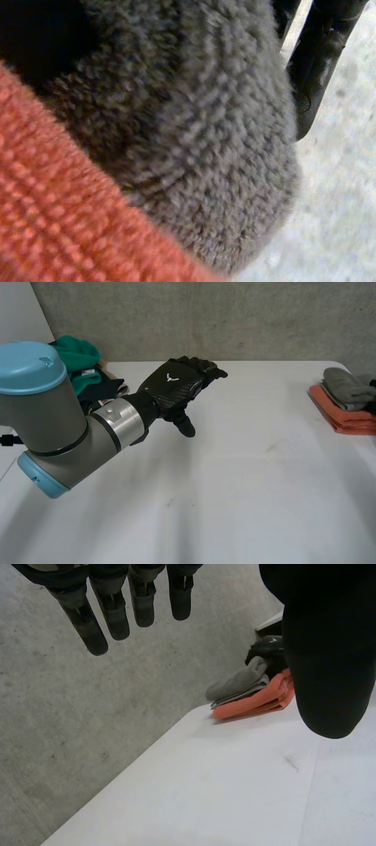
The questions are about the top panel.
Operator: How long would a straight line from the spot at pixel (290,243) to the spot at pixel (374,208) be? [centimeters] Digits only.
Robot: 12.6
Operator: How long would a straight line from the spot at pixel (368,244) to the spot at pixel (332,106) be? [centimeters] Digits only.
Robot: 20.0
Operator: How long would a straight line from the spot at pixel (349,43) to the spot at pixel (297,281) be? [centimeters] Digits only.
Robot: 34.2
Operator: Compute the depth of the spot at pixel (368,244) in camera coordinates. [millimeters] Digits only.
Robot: 499
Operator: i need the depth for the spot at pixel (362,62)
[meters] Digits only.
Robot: 0.495
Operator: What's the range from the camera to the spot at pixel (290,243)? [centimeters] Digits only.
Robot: 50.1
